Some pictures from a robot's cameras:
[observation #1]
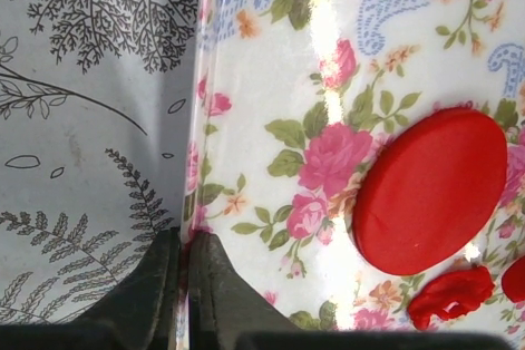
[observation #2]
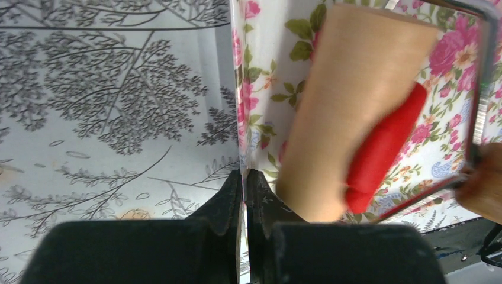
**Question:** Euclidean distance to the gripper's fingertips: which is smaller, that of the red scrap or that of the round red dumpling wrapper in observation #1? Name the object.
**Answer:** The round red dumpling wrapper.

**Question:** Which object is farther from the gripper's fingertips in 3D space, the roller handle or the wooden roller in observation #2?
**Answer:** The wooden roller.

